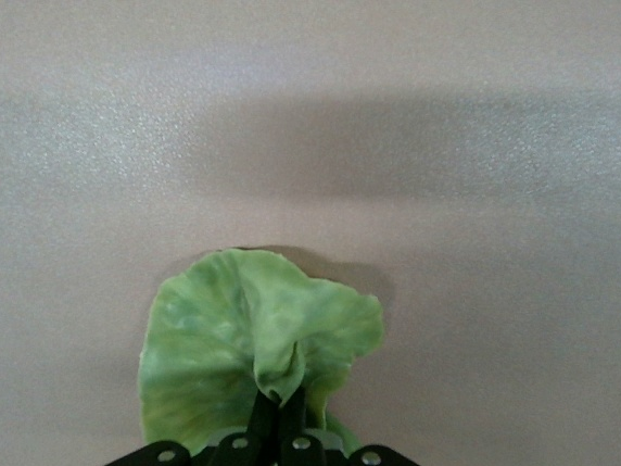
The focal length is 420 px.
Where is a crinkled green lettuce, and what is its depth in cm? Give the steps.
Location: (242, 325)
Opposite edges: (146, 334), (346, 377)
Size in pixels = sqrt((346 - 146)^2 + (377 - 334)^2) = 205 px
Real size: about 7.1 cm
Distance from the camera = focal length * real size / size in pixels = 420 * 7.1 / 205 = 14.5 cm
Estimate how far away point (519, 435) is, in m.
0.164
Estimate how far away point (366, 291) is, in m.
0.147
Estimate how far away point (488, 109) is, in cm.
13.2
